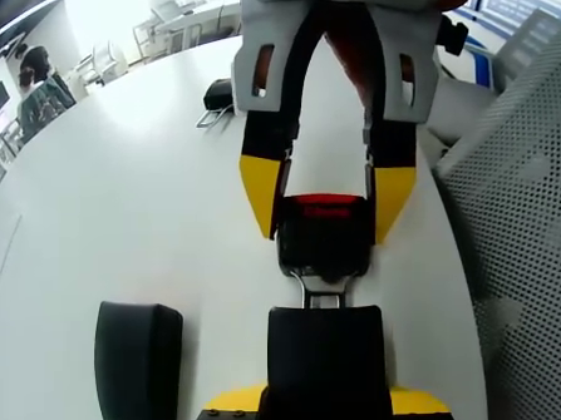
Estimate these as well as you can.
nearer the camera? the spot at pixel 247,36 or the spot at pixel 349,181 spot at pixel 247,36
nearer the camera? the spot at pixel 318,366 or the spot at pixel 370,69 spot at pixel 318,366
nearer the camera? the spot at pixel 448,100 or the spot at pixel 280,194 spot at pixel 280,194
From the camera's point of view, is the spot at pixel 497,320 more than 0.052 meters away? Yes.
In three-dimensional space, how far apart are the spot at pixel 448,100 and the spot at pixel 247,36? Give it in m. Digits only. 0.868
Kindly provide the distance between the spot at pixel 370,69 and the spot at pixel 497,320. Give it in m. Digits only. 0.165
